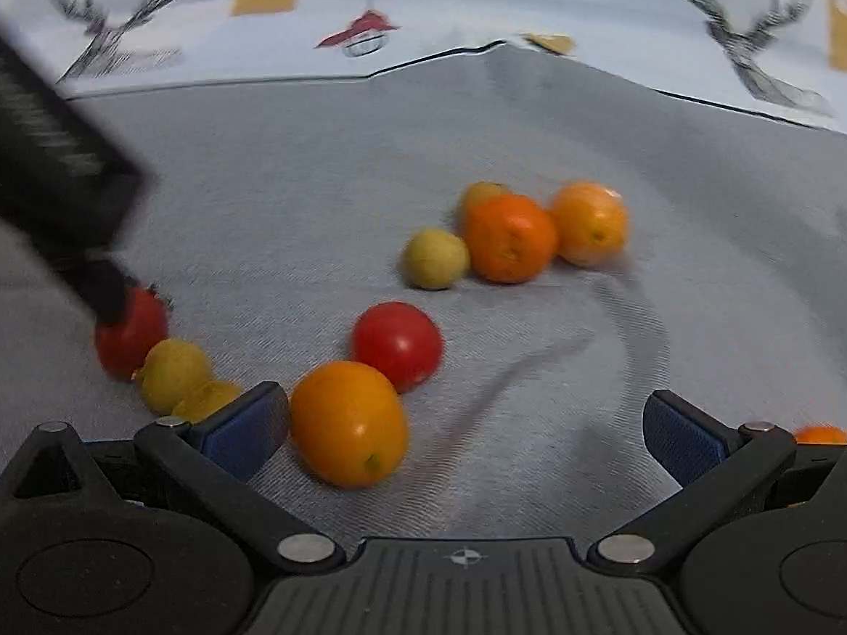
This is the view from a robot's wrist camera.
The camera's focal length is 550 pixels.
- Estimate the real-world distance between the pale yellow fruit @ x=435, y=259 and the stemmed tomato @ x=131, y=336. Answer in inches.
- Around 4.6 inches, point to point.
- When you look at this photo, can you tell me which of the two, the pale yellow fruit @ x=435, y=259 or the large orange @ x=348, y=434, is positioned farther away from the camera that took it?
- The pale yellow fruit is further away.
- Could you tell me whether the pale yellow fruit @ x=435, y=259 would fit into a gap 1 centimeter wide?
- no
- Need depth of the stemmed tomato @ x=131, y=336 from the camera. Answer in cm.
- Maybe 15.9 centimeters.
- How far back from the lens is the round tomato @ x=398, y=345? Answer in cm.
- 17.0 centimeters or so.
